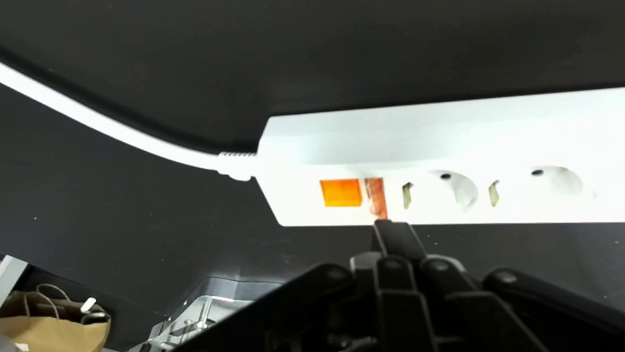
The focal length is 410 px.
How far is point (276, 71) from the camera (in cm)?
19.6
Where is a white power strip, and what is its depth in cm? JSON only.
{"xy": [559, 157], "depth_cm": 17.6}
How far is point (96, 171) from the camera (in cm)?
27.7
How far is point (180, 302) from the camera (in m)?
0.448
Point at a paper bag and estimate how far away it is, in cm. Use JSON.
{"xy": [59, 343], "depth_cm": 120.3}
